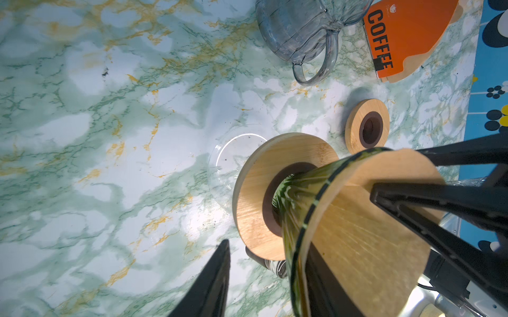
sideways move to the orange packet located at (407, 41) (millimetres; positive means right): 213
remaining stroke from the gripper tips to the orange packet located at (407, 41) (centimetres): 23
